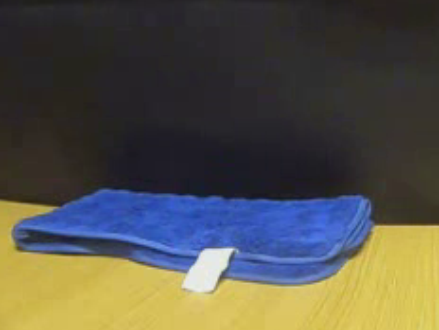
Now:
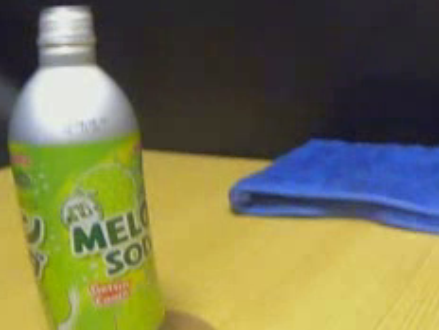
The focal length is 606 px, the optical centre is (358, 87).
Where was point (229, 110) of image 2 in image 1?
[26, 160]
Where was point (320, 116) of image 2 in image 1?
[107, 166]
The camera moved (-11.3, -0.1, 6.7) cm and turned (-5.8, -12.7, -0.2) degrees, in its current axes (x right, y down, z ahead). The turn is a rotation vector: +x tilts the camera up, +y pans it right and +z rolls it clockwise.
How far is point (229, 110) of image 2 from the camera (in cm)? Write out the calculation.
Same point in image 1: (26, 160)
Lens distortion: too large to triangulate
Depth: about 73.7 cm
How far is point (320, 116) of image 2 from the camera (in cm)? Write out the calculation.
Same point in image 1: (107, 166)
Lens distortion: too large to triangulate
Depth: about 70.4 cm
